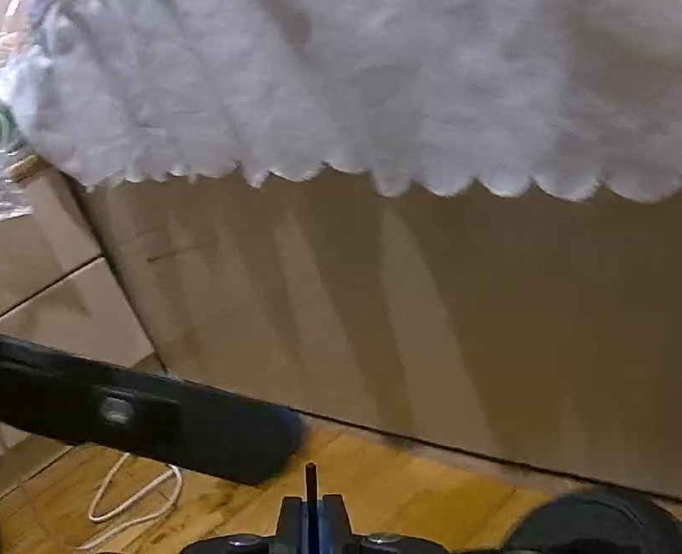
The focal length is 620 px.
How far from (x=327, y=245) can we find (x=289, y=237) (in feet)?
0.148

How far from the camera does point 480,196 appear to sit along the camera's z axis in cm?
33.3

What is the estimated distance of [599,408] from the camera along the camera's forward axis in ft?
1.081

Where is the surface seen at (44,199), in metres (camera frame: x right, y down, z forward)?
(-0.407, -0.118, 0.800)

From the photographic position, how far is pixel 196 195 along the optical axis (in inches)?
22.95

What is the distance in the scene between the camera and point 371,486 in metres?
0.460

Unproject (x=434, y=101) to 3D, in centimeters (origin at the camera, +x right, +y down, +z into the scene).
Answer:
(4.5, -8.5, 29.3)

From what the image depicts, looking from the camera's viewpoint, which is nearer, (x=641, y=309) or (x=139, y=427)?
(x=139, y=427)

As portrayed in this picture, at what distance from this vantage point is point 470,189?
336 mm

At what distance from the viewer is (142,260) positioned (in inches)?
30.15

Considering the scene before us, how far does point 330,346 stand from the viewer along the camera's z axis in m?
0.523

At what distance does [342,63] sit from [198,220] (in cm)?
33.0

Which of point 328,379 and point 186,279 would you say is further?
point 186,279

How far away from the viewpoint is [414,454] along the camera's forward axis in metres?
0.474

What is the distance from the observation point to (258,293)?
576 millimetres

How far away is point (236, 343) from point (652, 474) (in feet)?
1.500

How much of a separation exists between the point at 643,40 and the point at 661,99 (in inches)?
0.92

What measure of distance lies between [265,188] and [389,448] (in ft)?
0.760

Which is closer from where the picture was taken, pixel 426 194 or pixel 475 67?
pixel 475 67

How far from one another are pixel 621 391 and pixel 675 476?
2.37 inches

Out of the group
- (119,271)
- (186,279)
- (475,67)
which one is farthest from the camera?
(119,271)

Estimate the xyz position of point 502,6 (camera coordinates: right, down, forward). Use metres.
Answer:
(0.068, -0.116, 0.243)

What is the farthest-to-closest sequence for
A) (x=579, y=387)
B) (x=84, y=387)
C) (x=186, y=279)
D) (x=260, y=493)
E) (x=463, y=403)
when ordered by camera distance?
(x=186, y=279) → (x=260, y=493) → (x=463, y=403) → (x=579, y=387) → (x=84, y=387)
